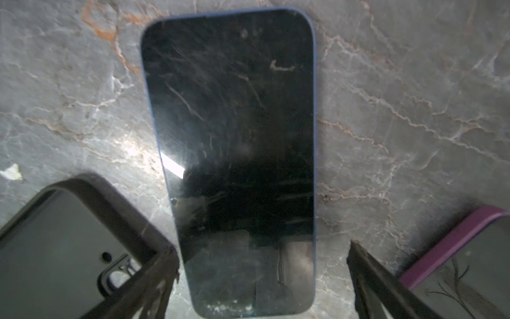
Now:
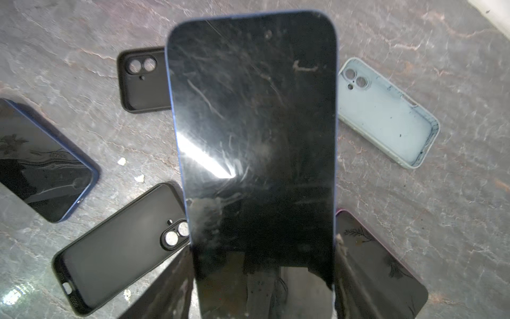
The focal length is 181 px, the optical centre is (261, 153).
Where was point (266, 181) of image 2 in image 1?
moved
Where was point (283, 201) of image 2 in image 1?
moved
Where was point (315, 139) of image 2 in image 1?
moved
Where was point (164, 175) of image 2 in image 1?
[65, 161]
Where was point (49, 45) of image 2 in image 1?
out of view
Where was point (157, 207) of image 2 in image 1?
[69, 232]
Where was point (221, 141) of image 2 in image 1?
moved
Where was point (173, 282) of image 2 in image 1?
on the gripper
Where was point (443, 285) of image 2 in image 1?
out of view
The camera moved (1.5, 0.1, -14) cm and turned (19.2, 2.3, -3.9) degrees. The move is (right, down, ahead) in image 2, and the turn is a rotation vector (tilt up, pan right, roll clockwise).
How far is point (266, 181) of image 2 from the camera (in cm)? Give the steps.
Same point in image 1: it moved, so can't triangulate
Estimated depth ≈ 8.0 cm
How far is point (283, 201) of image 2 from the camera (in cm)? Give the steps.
Same point in image 1: it moved, so can't triangulate
Estimated depth ≈ 8.2 cm
